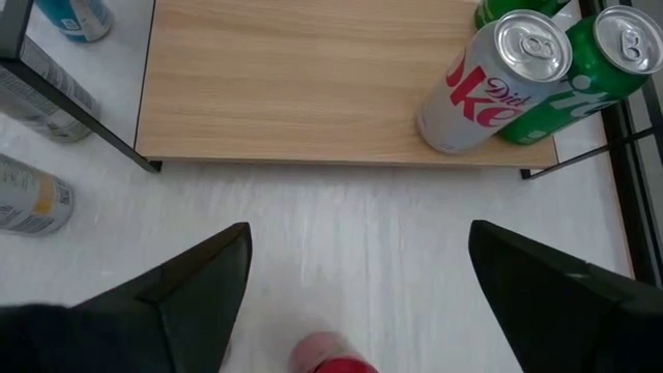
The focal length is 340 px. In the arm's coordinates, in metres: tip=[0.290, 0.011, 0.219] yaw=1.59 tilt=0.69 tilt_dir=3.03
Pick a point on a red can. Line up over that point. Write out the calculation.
Red can: pixel (323, 353)
Spot straight below the gripper: (312, 278)
Error right in the image ≈ 0.003 m
Error up in the image ≈ -0.052 m
Image right, in the arm's axes = (cos(yaw), sin(yaw)) = (cos(1.59), sin(1.59)) = (-0.019, 1.000)
Image up, in the arm's axes = (-sin(yaw), cos(yaw)) = (-1.000, -0.019)
Move = error right * image right + error up * image up = 0.003 * (-0.019, 1.000) + (-0.052) * (-1.000, -0.019) = (0.052, 0.004) m
Target = tip + move = (0.290, 0.011) + (0.052, 0.004) = (0.342, 0.015) m
Distance to move = sqrt(0.052^2 + 0.004^2) = 0.052 m
Lined up before the move (within 0.02 m)? 0.052 >= 0.02, so no
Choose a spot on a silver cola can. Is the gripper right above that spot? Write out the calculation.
Silver cola can: pixel (510, 67)
Spot straight below the gripper: (312, 278)
Error right in the image ≈ 0.109 m
Error up in the image ≈ 0.120 m
Image right, in the arm's axes = (cos(yaw), sin(yaw)) = (cos(1.59), sin(1.59)) = (-0.019, 1.000)
Image up, in the arm's axes = (-sin(yaw), cos(yaw)) = (-1.000, -0.019)
Move = error right * image right + error up * image up = 0.109 * (-0.019, 1.000) + 0.120 * (-1.000, -0.019) = (-0.122, 0.107) m
Target = tip + move = (0.290, 0.011) + (-0.122, 0.107) = (0.168, 0.118) m
Distance to move = sqrt((-0.122)^2 + 0.107^2) = 0.162 m
Lined up (within 0.02 m)? 0.162 >= 0.02, so no
